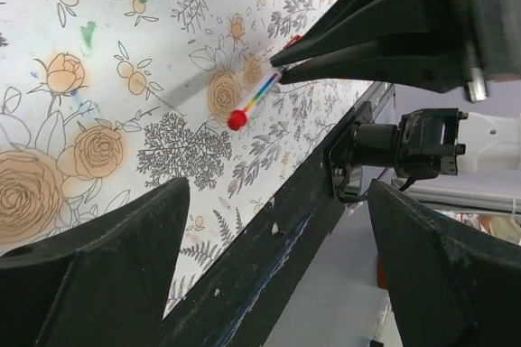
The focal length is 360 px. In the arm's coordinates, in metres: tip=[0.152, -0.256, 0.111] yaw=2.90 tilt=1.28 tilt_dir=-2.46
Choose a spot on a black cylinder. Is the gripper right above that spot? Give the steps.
Black cylinder: pixel (374, 150)
Going straight down, the gripper lands at: (128, 176)
Error right in the picture ≈ 0.354 m
Error up in the picture ≈ 0.008 m
Picture right, in the arm's axes = (cos(yaw), sin(yaw)) = (cos(2.90), sin(2.90)) = (-0.971, 0.239)
Picture up, in the arm's axes = (-sin(yaw), cos(yaw)) = (-0.239, -0.971)
Move = error right × picture right + error up × picture up = 0.354 × (-0.971, 0.239) + 0.008 × (-0.239, -0.971) = (-0.346, 0.077) m
Goal = tip + move = (0.152, -0.256) + (-0.346, 0.077) = (-0.194, -0.179) m
Distance to move = √((-0.346)² + 0.077²) = 0.354 m
Lined up (within 0.02 m)? 0.354 ≥ 0.02, so no
